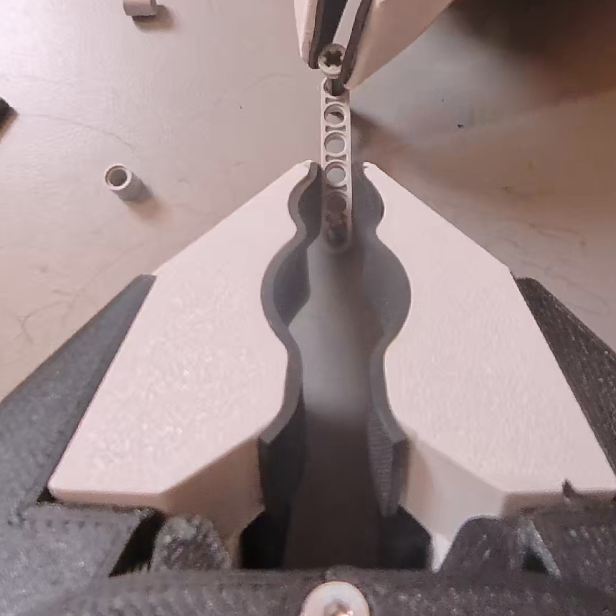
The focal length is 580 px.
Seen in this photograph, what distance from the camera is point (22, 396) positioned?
80mm

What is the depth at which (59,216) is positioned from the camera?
156mm

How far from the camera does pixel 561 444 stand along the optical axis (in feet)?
0.233

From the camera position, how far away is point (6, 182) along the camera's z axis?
6.21 inches

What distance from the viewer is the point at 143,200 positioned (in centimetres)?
15.5
